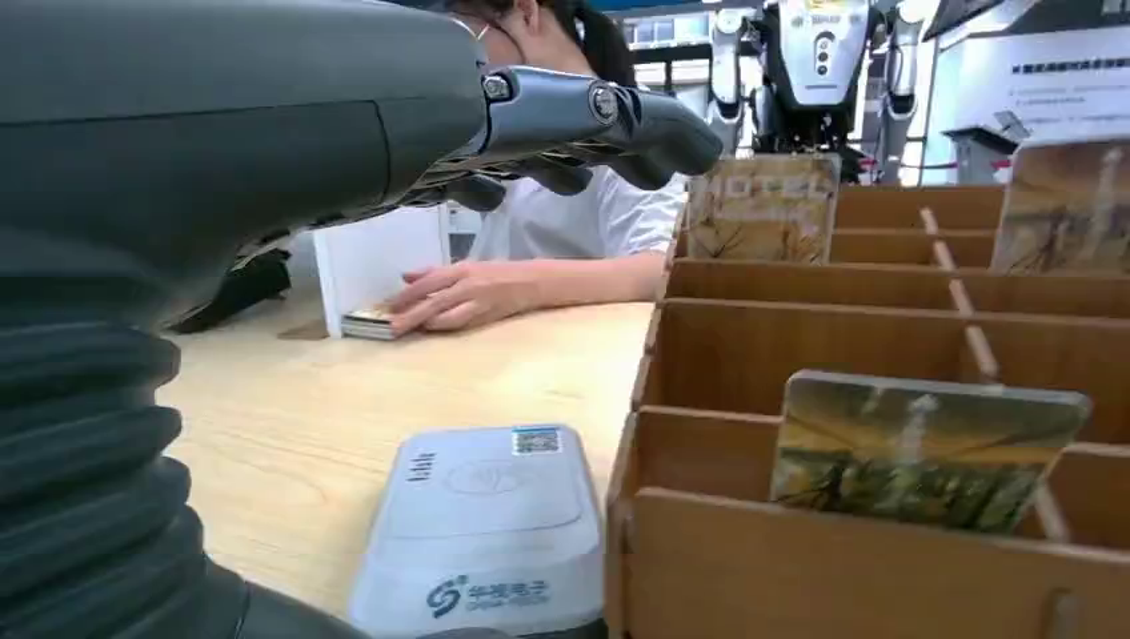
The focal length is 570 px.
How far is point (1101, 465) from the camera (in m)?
0.135
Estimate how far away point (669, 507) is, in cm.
14.3
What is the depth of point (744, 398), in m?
0.201
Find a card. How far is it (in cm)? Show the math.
Position in the image: (758, 216)
Opposite edges: (688, 203), (833, 209)
Apparent size = sqrt((833 - 688)^2 + (209 - 203)^2) = 145 px
Actual size ≈ 5.2 cm
Distance = focal length * actual size / apparent size = 570 * 5.2 / 145 = 20.4 cm
